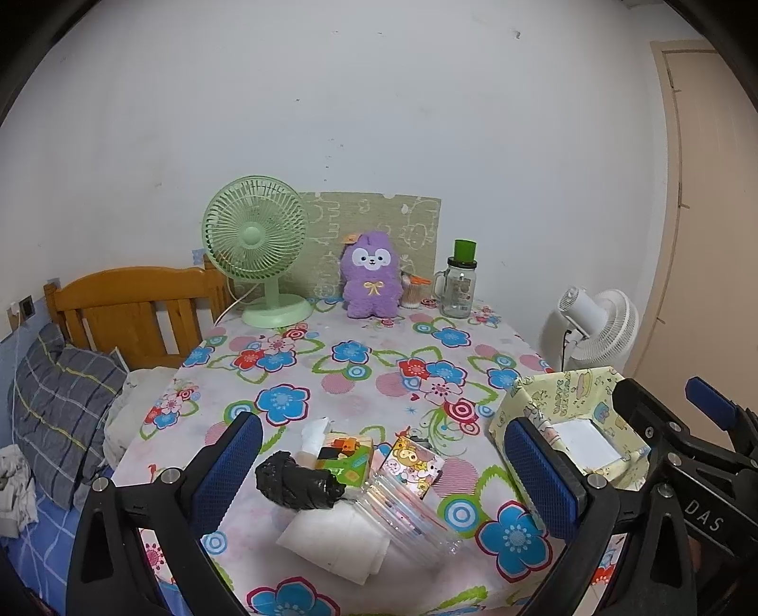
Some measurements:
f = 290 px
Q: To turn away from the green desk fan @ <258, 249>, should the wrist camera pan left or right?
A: right
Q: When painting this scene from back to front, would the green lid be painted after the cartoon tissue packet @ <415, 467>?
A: no
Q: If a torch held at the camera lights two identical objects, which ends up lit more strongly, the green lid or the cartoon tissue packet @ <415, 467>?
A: the cartoon tissue packet
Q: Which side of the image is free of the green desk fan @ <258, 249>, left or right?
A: right
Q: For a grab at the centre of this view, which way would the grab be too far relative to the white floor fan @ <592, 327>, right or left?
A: left
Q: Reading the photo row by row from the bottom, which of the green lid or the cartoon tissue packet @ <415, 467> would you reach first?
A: the cartoon tissue packet
